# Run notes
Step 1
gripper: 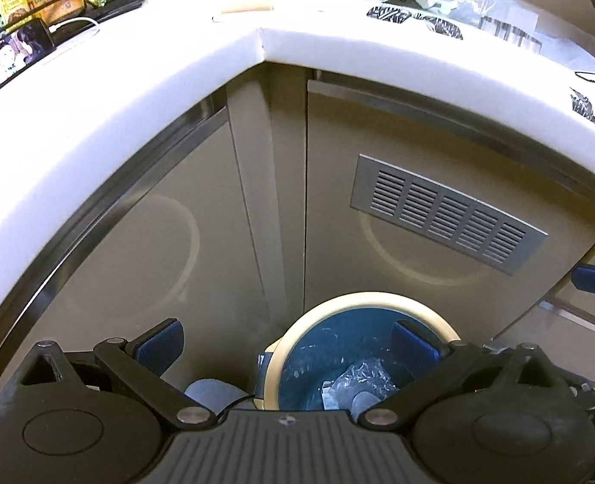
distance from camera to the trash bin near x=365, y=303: 18 in
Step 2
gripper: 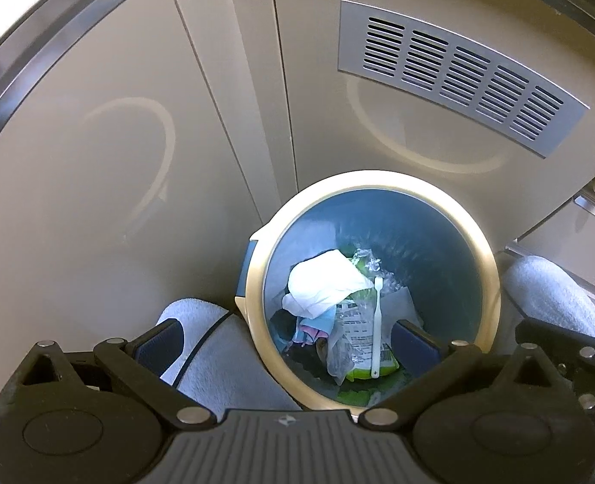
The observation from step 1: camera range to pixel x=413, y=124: 11 in
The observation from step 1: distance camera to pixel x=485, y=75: 7 in
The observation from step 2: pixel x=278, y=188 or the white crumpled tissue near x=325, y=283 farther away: Pixel x=278, y=188
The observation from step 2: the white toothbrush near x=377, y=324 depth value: 20 in
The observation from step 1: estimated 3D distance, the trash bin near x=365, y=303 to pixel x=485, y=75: 14 in
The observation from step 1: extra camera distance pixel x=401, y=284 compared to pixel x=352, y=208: 3 in
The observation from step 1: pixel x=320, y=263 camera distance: 21 in
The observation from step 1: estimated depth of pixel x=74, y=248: 7 in
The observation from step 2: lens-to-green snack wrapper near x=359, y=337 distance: 20 in
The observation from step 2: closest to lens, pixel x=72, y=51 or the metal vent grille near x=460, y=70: Pixel x=72, y=51
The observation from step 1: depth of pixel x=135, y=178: 8 in
